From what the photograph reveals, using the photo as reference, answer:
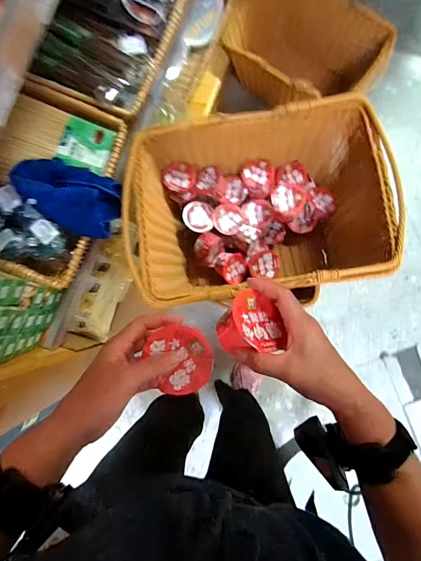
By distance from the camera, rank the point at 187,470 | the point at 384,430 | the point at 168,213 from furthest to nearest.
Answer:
the point at 187,470 → the point at 168,213 → the point at 384,430

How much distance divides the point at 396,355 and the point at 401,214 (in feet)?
2.747

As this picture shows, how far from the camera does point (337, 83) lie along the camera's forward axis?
49.01 inches

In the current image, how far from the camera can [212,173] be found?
752 mm

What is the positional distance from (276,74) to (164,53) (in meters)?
0.548

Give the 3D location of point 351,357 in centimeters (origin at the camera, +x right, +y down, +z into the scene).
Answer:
(51.3, 27.9, 124.8)

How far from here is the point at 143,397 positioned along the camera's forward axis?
4.109 feet

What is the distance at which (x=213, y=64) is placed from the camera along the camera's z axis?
3.670 ft

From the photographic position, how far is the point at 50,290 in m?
0.620

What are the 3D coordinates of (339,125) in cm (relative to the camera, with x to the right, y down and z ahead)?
(26.0, -31.4, 69.1)

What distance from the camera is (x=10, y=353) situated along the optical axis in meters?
0.561

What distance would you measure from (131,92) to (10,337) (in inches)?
19.74

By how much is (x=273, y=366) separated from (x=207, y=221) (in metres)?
0.494

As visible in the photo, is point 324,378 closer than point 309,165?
Yes

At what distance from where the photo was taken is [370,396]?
322mm

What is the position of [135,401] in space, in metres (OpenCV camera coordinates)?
(-0.269, 0.434, 1.235)

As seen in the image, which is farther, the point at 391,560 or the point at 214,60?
the point at 214,60

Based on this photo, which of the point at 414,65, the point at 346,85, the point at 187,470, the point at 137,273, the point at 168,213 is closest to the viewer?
the point at 137,273

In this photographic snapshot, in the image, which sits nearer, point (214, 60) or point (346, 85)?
point (214, 60)

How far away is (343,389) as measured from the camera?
1.041 ft

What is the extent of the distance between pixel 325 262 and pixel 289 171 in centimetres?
23.0

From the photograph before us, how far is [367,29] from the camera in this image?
3.677 ft

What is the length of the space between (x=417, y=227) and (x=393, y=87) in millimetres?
561
